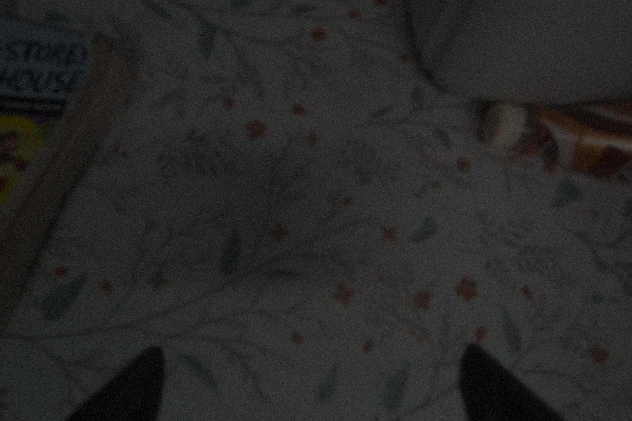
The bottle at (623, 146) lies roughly 27 cm from the fingertips.
